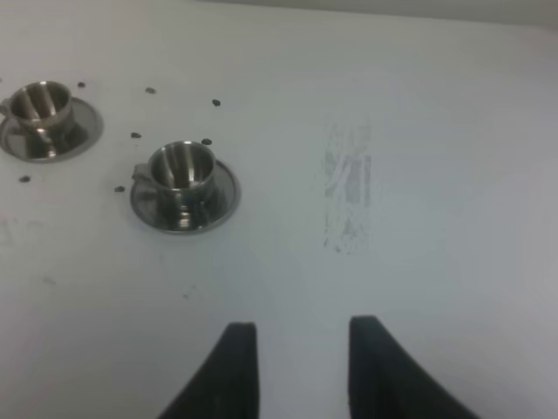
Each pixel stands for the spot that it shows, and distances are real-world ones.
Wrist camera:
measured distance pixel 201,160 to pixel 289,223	0.096 m
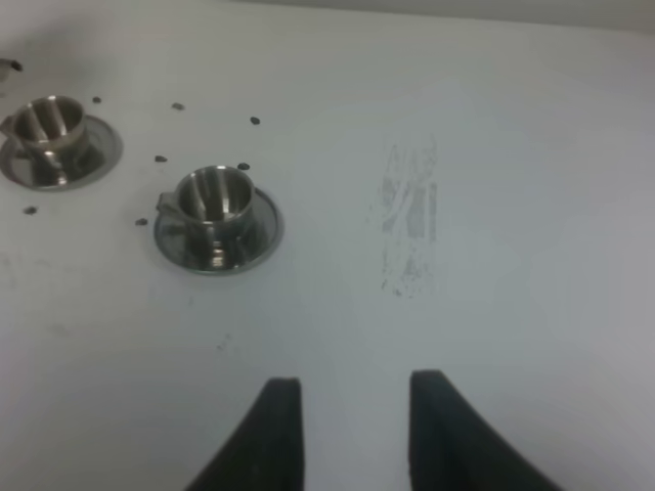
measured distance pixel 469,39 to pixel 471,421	0.640 m
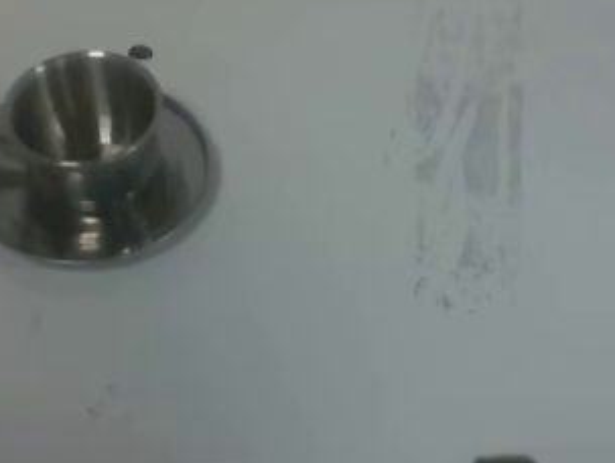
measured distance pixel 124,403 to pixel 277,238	0.089 m
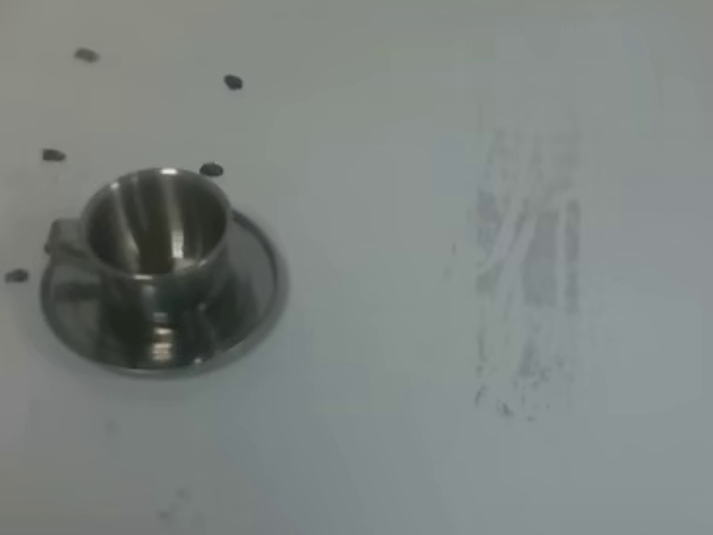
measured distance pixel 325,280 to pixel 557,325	0.097 m
